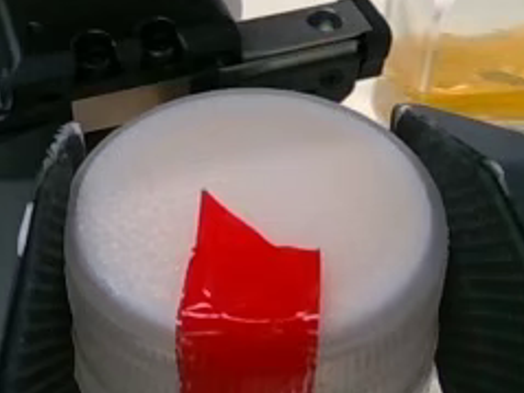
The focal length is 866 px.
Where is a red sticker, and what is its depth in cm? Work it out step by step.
Position in the image: (244, 333)
Edges: (181, 304), (321, 314)
Apparent size = sqrt((321 - 181)^2 + (314 - 304)^2) = 140 px
Real size: about 1.1 cm
Distance = focal length * real size / apparent size = 866 * 1.1 / 140 = 6.8 cm
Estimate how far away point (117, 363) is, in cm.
7.7
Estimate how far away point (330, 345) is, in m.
0.069
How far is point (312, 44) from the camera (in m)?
0.128
